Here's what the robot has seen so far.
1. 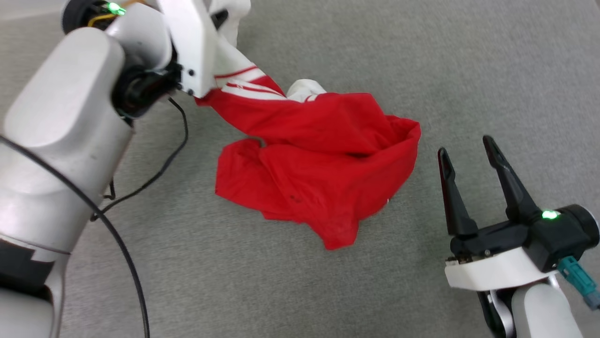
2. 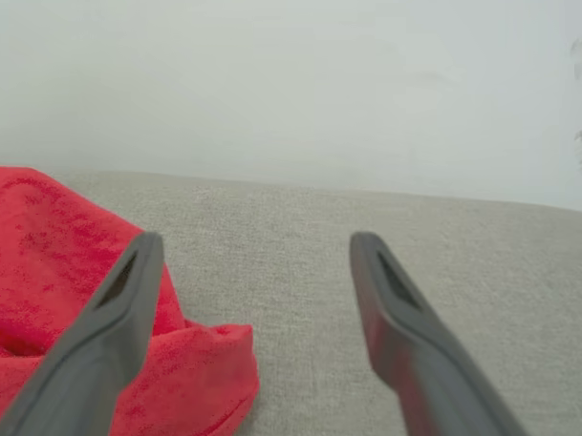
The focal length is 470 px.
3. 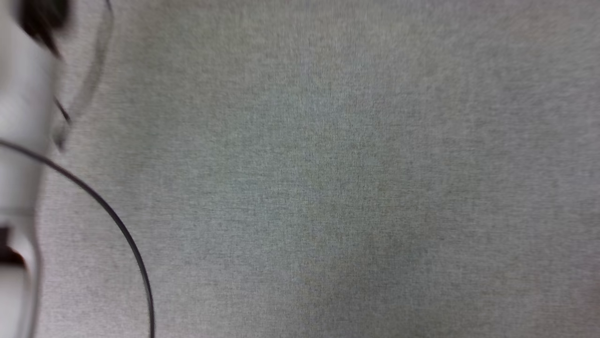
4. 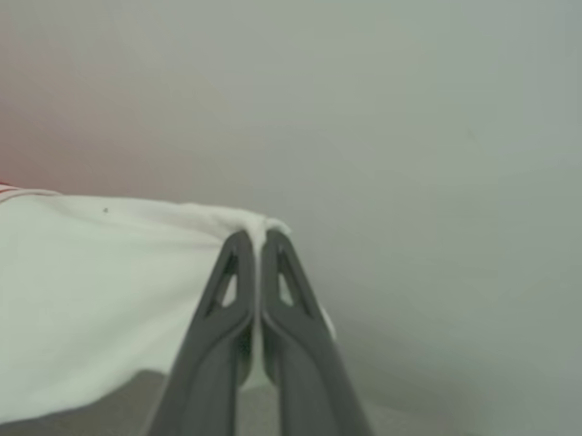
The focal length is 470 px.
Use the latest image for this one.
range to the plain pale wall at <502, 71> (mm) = 271
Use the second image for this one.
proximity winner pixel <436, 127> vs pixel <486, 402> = pixel <486, 402>
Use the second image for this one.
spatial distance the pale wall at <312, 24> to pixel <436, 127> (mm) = 194
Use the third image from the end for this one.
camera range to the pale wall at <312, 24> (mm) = 524
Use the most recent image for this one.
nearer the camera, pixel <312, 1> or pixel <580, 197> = pixel <312, 1>
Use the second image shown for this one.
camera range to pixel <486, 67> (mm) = 546
